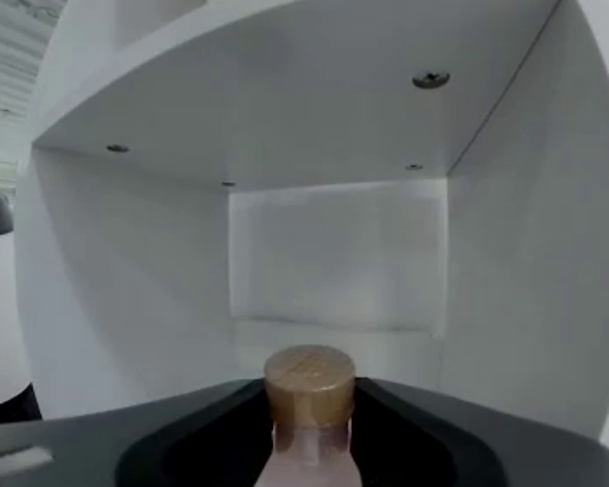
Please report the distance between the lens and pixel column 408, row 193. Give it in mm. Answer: 255
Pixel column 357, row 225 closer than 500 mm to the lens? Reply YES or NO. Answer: YES.
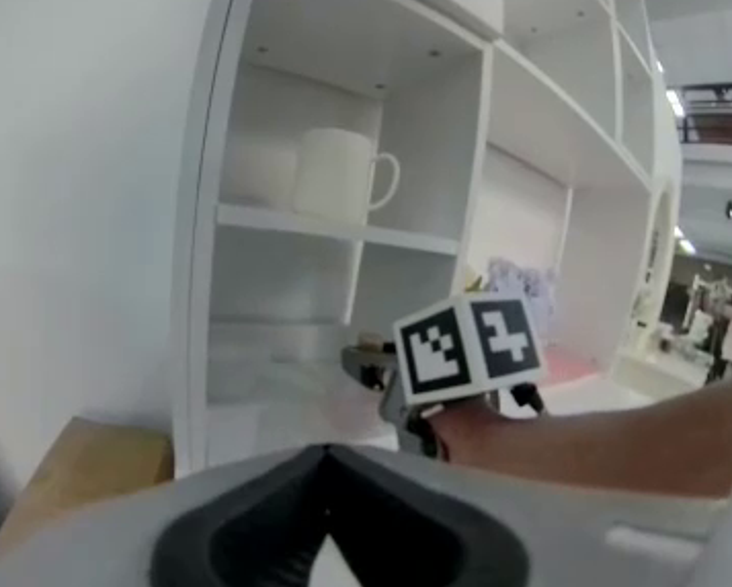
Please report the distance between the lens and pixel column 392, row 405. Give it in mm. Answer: 258
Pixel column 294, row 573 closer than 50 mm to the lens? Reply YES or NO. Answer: NO.
